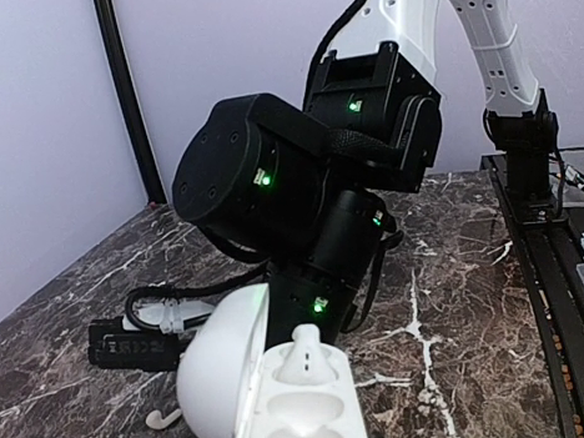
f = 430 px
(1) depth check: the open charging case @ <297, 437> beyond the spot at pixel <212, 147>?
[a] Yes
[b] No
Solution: [b]
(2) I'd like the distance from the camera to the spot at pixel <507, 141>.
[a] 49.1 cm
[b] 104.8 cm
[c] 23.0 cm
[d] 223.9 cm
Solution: [a]
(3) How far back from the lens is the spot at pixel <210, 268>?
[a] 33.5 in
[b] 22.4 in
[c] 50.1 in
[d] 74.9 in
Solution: [b]
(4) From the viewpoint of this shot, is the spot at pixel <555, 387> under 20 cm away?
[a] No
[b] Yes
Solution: [a]
